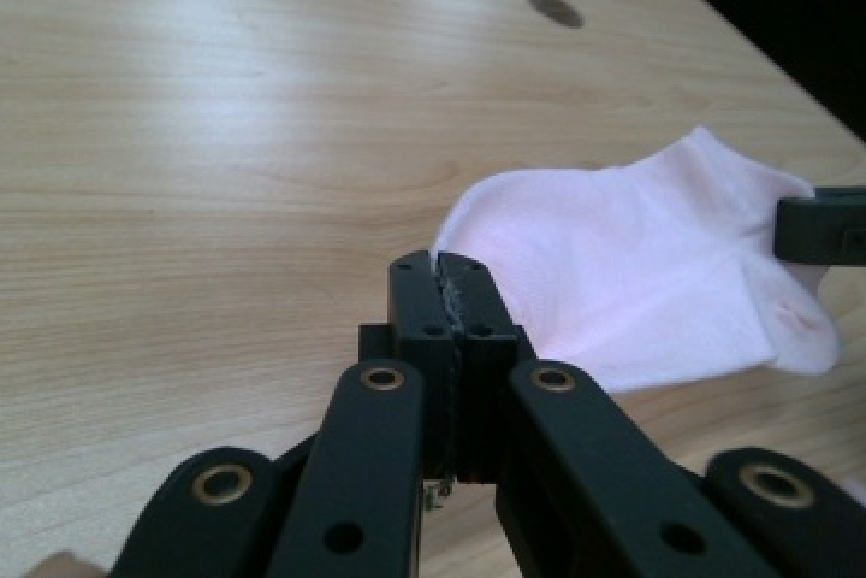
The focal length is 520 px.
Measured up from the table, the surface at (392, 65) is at 0.0 cm.
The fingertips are 5.6 cm off the table.
